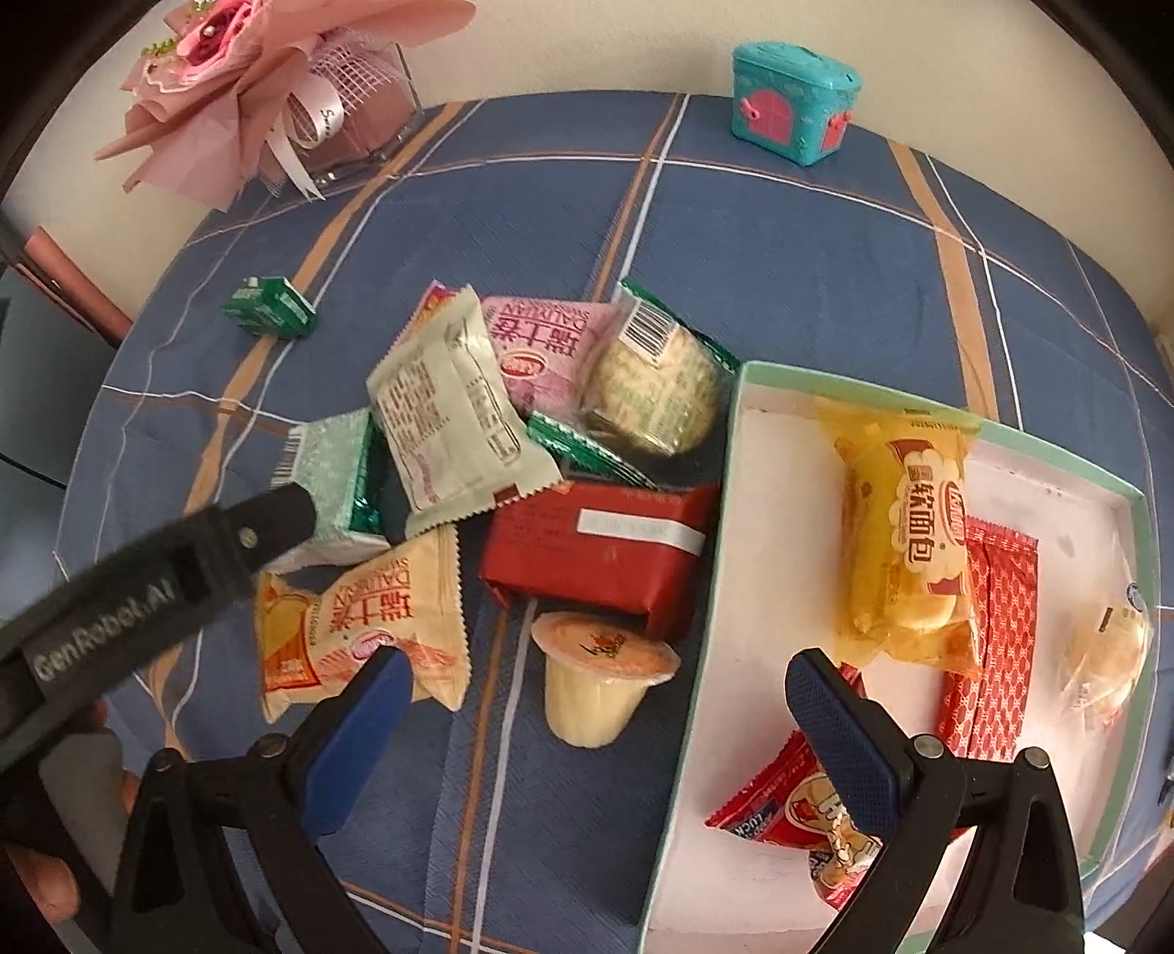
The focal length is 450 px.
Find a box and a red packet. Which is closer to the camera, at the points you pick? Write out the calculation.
Box: pixel (723, 892), depth ~ 12.7 cm
Red packet: pixel (585, 541), depth ~ 14.9 cm
Compare the depths: 12.7 < 14.9
Closer to the camera: box
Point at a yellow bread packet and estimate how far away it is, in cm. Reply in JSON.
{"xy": [401, 601], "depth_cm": 14.4}
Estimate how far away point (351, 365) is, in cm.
21.1
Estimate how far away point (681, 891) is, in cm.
12.9
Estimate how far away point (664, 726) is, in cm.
15.1
